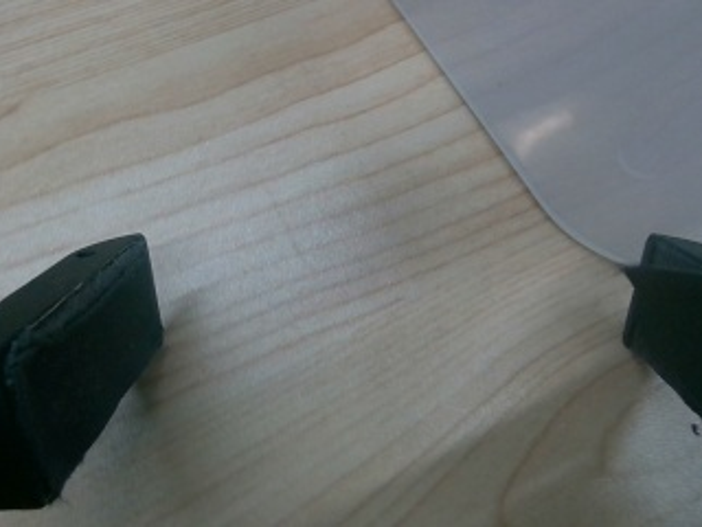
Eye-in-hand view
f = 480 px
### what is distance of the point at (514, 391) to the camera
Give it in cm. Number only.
9.3

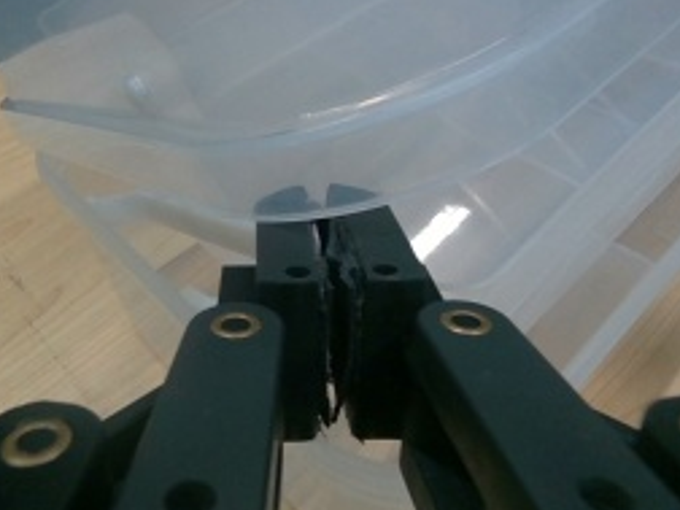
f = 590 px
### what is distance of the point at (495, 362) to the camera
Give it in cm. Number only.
7.3

